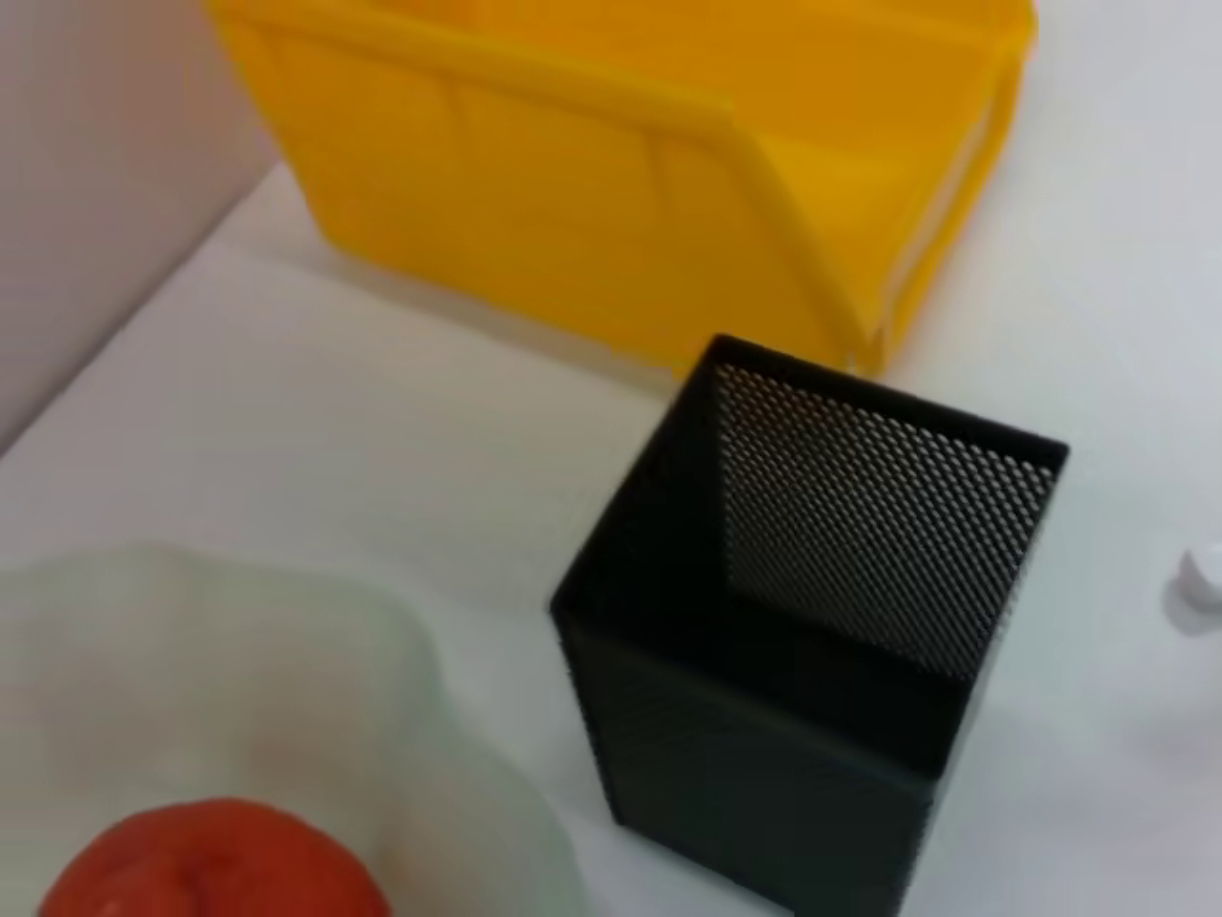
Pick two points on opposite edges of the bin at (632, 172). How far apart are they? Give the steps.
True size ≈ 22.1 cm
Edges: (300, 188), (980, 188)
Size in pixels = 980 - 300 = 680 px
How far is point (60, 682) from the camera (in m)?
0.299
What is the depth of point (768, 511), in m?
0.273
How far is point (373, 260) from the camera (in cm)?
40.6
